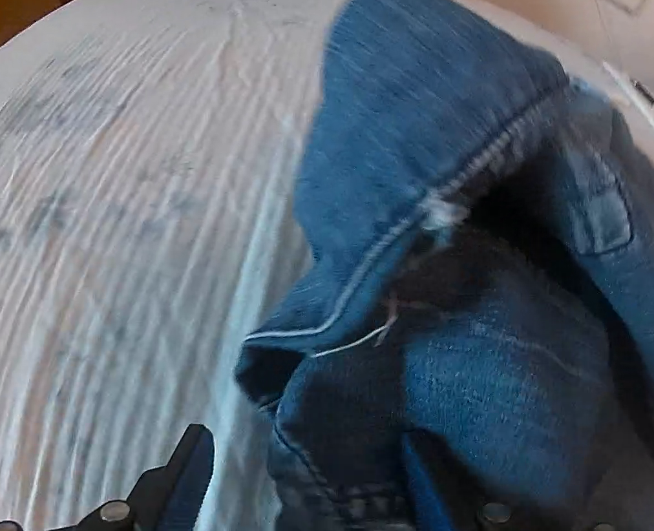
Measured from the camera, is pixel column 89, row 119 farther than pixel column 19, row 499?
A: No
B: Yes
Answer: B
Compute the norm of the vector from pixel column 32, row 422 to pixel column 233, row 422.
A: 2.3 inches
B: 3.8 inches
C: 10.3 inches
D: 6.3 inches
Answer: B
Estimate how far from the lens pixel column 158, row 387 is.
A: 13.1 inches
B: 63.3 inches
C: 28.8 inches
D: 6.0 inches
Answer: D
